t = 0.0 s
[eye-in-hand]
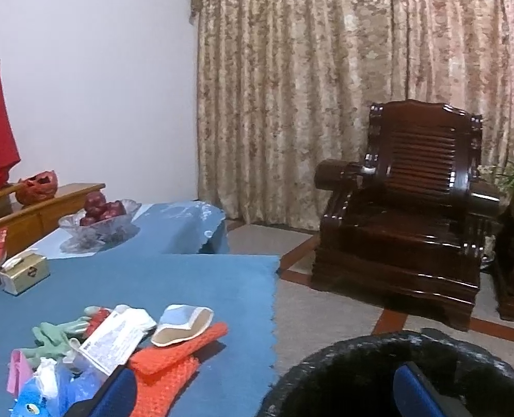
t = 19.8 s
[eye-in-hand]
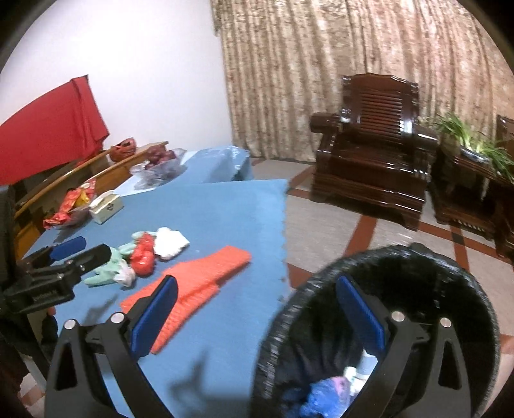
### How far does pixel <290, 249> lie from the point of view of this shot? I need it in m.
1.04 meters

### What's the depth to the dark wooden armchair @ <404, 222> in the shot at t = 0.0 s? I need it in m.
1.45 meters

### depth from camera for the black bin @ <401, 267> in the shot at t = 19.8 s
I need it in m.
0.23 meters

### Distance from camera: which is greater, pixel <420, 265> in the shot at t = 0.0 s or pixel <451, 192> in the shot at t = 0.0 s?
pixel <451, 192> in the shot at t = 0.0 s

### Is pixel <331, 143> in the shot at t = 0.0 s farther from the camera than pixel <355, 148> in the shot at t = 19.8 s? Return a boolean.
true

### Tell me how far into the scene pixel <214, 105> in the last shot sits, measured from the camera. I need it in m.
2.19 meters

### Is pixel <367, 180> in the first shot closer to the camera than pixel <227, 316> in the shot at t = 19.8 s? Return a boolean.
false

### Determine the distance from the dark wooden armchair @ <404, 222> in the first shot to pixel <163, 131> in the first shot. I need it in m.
1.95 meters

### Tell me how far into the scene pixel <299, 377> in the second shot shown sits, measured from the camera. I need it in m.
0.18 meters

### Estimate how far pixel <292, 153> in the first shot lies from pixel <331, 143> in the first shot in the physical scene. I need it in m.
0.32 meters

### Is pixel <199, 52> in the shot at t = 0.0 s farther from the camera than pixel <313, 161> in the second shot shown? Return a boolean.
true

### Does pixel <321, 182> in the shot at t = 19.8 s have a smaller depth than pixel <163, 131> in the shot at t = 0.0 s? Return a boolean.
true

